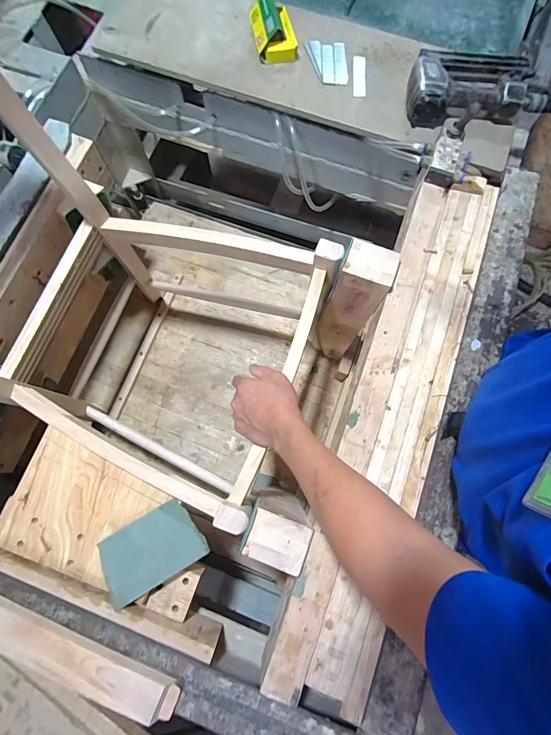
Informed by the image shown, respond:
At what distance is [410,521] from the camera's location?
0.343m

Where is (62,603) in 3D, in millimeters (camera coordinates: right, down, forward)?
(-284, 314, 490)

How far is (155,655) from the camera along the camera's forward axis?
18.46 inches

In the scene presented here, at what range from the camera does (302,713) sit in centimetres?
45.7

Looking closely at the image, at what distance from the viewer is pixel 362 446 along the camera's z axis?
524mm

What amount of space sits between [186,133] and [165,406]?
67.0cm

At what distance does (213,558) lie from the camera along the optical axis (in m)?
0.847

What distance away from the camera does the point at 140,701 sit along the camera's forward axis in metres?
0.433

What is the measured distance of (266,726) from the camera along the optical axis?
0.452 metres

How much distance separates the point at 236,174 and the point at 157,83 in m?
0.692

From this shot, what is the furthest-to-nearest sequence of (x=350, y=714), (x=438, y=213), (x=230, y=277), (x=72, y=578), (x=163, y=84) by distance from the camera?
(x=230, y=277), (x=163, y=84), (x=438, y=213), (x=72, y=578), (x=350, y=714)

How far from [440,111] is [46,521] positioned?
933 mm

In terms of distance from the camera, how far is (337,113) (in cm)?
68.7

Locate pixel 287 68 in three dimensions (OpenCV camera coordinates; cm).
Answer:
(2.3, -59.2, 72.8)

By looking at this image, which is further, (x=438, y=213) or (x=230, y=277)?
(x=230, y=277)

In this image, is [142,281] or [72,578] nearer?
[72,578]

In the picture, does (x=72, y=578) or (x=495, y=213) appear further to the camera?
(x=495, y=213)

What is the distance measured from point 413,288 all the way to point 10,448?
2.964 ft

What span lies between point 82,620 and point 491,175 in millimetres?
953

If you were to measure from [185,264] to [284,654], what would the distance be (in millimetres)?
944

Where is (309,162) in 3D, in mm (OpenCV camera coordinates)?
(75, -451, 807)

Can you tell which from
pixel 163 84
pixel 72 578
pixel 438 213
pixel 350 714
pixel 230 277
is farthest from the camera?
pixel 230 277

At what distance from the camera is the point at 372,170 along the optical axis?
76.8 cm
